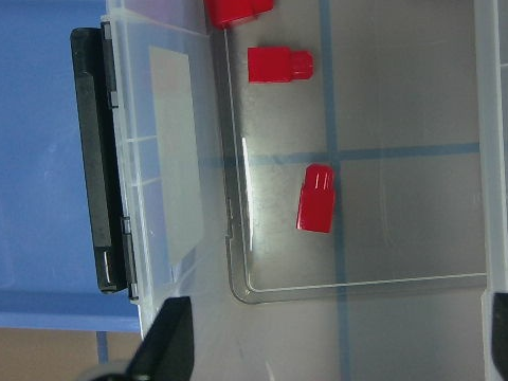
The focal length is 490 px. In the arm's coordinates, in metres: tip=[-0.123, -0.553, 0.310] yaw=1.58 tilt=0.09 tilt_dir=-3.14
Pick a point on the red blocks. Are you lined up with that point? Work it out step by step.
Red blocks: at (315, 197)
Where the gripper would land: (318, 185)
Error right in the picture ≈ -0.002 m
Error up in the picture ≈ -0.010 m
Picture right, in the arm's axes = (cos(yaw), sin(yaw)) = (cos(1.58), sin(1.58)) = (-0.009, 1.000)
Picture up, in the arm's axes = (-sin(yaw), cos(yaw)) = (-1.000, -0.009)
Move = error right * picture right + error up * picture up = -0.002 * (-0.009, 1.000) + (-0.010) * (-1.000, -0.009) = (0.010, -0.002) m
Goal = tip + move = (-0.123, -0.553) + (0.010, -0.002) = (-0.113, -0.555) m
Length of the move = sqrt(0.010^2 + (-0.002)^2) = 0.010 m
Lined up (within 0.02 m)? 0.010 < 0.02, so yes
